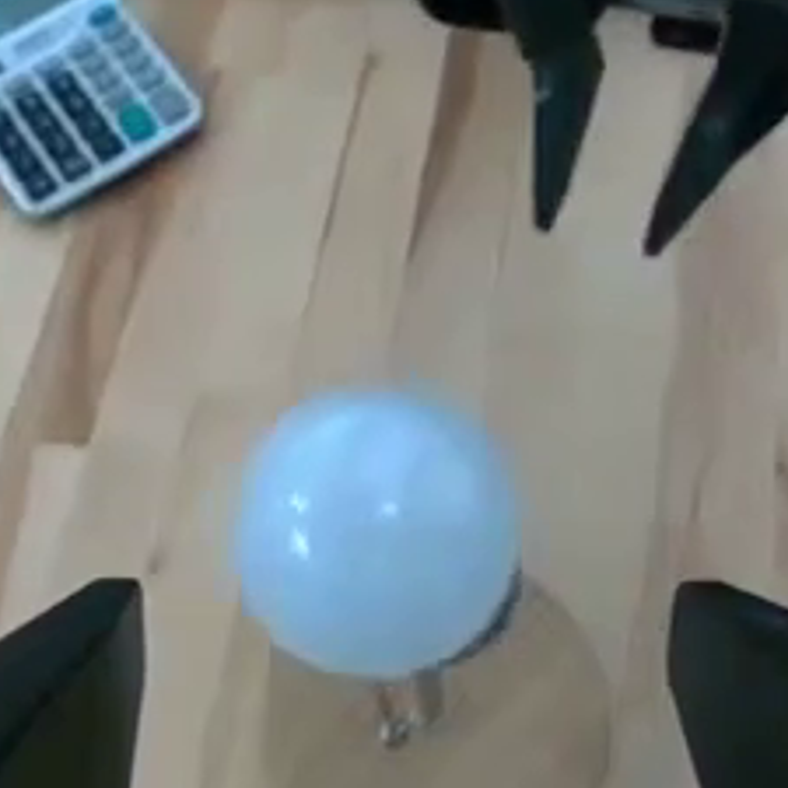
the white lightbulb physical width: 2 inches
distance camera to the white lightbulb: 9 inches
